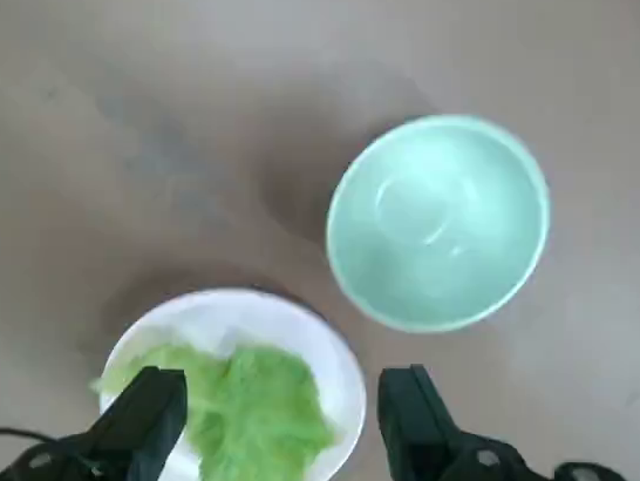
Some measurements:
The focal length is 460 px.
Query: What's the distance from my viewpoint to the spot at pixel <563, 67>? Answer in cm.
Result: About 26.7 centimetres.
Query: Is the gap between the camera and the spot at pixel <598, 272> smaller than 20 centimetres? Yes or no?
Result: No.
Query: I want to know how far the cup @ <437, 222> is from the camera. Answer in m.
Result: About 0.285 metres.
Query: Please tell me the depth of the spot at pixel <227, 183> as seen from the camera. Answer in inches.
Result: About 11.2 inches.
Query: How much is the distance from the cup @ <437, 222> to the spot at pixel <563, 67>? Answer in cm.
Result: About 11.7 centimetres.
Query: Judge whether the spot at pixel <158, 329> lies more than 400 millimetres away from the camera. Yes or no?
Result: No.
